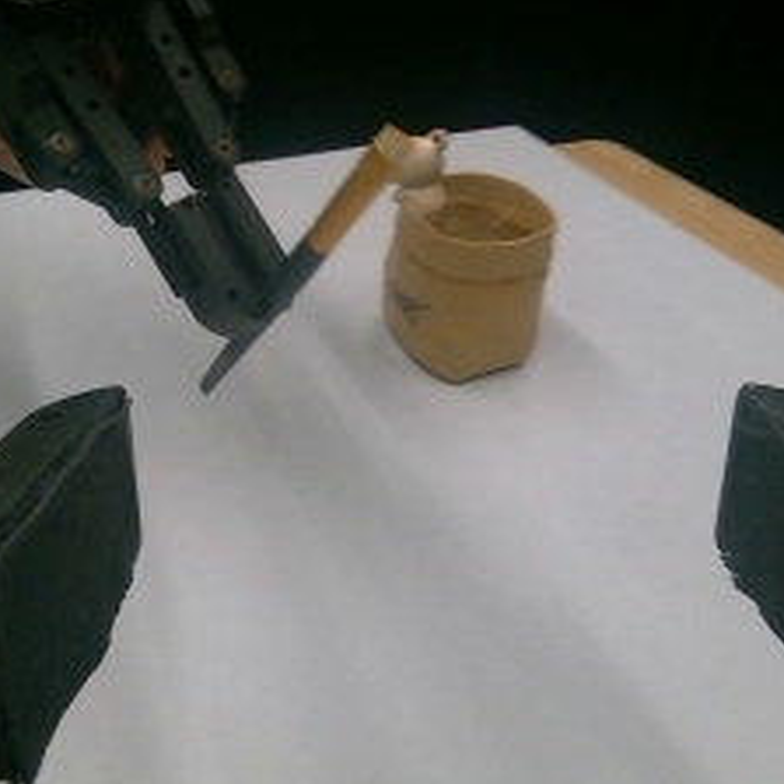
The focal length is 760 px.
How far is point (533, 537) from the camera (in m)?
0.296
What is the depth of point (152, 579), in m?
0.274
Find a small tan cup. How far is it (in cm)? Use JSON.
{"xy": [470, 250], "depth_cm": 32.6}
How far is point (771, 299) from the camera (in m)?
0.444
